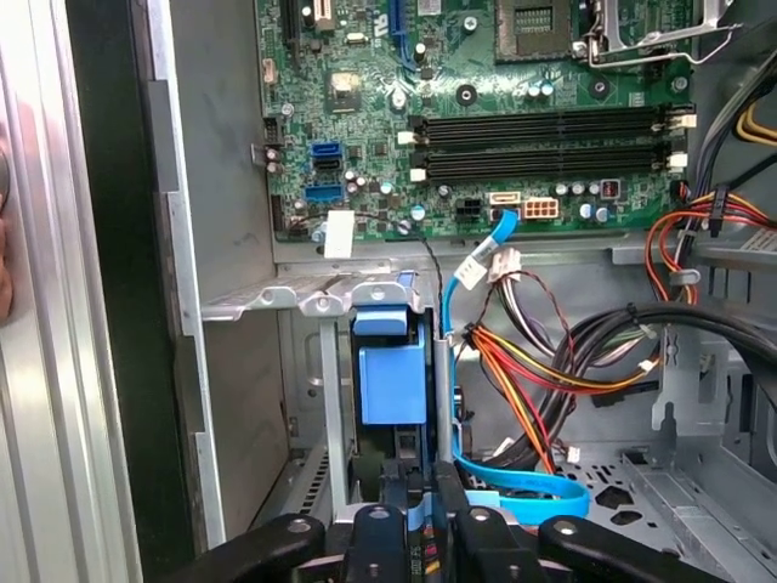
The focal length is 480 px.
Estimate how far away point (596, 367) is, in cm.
27.7
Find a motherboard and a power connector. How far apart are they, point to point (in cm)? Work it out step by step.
Motherboard: at (430, 115), depth ~ 27.7 cm
Power connector: at (505, 261), depth ~ 28.6 cm
Offset across the image ~ 9.5 cm
Depth offset = 28.6 - 27.7 = 0.9 cm
Straight-line distance = sqrt(offset across the image**2 + depth offset**2) = sqrt(9.5**2 + 0.9**2) = 9.5 cm
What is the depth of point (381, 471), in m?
0.159
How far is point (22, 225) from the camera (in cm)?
32.3
